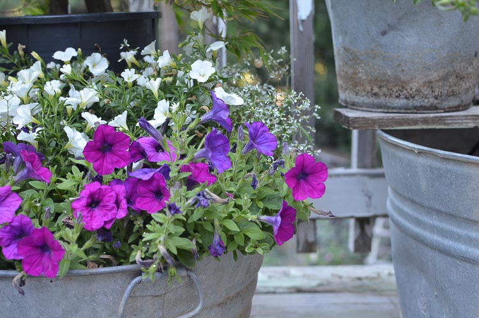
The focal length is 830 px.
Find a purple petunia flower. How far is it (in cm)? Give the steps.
Position in the image: (40, 253)
Edges: (34, 229), (47, 276)
Apparent size = √((47 - 34)² + (276 - 229)²) = 49 px
True size ≈ 6.1 cm
Distance = focal length · true size / apparent size = 830 · 6.1 / 49 = 103.3 cm
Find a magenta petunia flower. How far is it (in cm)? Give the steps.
Position in the image: (107, 150)
Edges: (100, 174), (114, 127)
Apparent size = √((114 - 100)² + (174 - 127)²) = 49 px
True size ≈ 6.6 cm
Distance = focal length · true size / apparent size = 830 · 6.6 / 49 = 111.8 cm
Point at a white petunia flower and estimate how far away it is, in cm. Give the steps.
Position in the image: (75, 141)
Edges: (68, 126), (80, 156)
Apparent size = √((80 - 68)² + (156 - 126)²) = 32 px
True size ≈ 4.7 cm
Distance = focal length · true size / apparent size = 830 · 4.7 / 32 = 121.9 cm
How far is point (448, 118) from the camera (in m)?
1.463
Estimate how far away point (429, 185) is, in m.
1.328
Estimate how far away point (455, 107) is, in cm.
149.9
